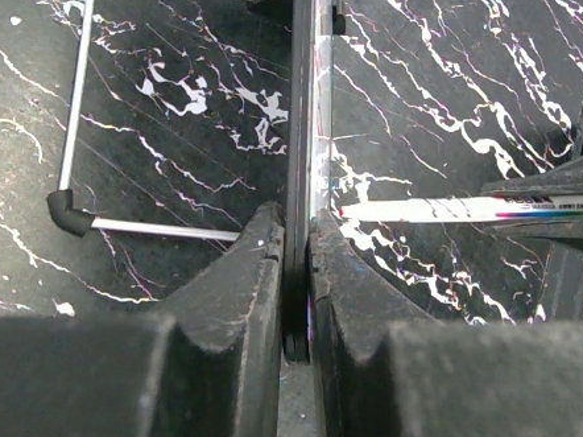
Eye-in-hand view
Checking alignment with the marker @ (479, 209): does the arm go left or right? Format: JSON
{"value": "right"}
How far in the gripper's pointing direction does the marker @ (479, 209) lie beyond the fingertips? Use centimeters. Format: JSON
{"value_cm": 5.2}
